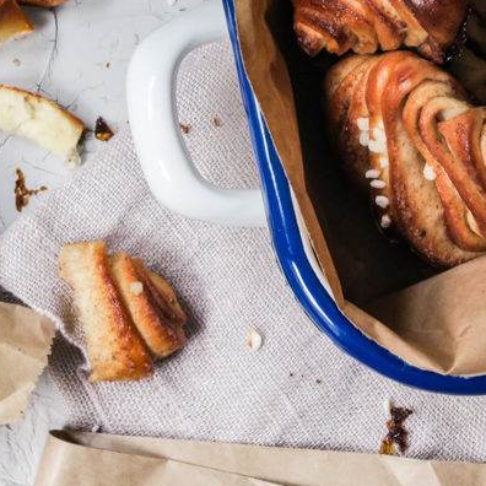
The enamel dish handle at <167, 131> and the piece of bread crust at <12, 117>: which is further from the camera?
The piece of bread crust
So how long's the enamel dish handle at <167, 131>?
0.074 meters
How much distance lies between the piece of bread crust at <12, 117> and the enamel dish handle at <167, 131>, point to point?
0.118 meters
